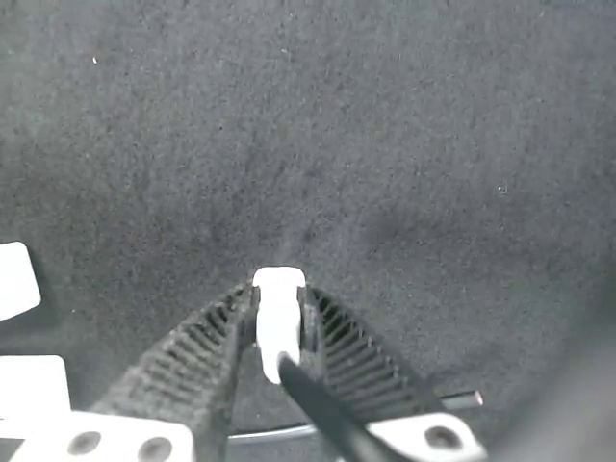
which nearer the small white plug at [280, 328] vs the spot at pixel [162, 88]: The small white plug at [280, 328]
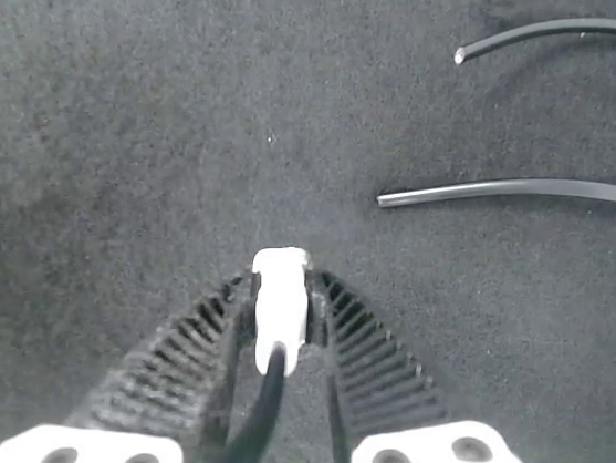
which nearer the spot at pixel [7, 384] vs the small white plug at [280, 301]: The small white plug at [280, 301]
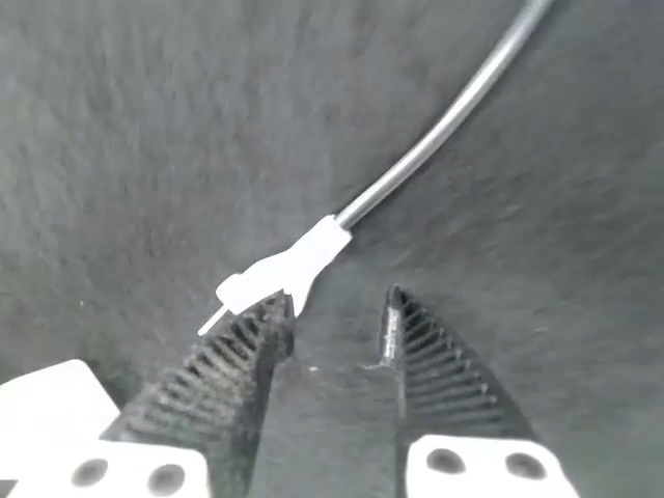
which nearer the spot at pixel [579, 172] vs the spot at pixel [65, 226]: The spot at pixel [579, 172]
